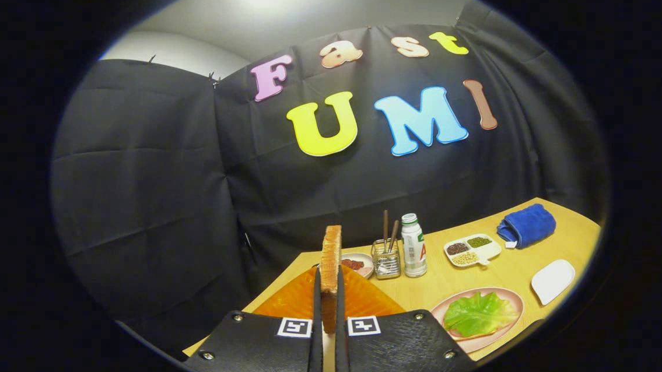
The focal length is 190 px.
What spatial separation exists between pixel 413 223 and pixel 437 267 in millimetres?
195

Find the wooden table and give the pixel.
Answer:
(575, 237)

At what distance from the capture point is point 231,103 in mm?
922

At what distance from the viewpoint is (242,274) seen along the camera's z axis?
31.66 inches

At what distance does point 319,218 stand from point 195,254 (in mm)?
601

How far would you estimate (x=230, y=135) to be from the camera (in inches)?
36.61

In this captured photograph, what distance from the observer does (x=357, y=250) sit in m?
0.711

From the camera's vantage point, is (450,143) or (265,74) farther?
(265,74)

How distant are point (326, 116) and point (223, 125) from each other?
0.616 m

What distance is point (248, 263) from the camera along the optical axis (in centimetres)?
89.3

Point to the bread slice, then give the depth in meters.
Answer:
[332,260], 0.145 meters

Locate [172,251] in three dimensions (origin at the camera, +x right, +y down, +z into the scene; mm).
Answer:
(-623, 289, 513)

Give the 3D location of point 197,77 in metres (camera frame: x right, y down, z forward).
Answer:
(-0.796, -0.758, 0.743)

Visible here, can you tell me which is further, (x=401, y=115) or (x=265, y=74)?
(x=265, y=74)

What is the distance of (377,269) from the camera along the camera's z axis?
1.563 feet

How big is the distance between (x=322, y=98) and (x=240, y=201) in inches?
29.04

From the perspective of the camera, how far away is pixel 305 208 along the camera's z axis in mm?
867

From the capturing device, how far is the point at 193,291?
518mm

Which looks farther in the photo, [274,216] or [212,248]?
[274,216]
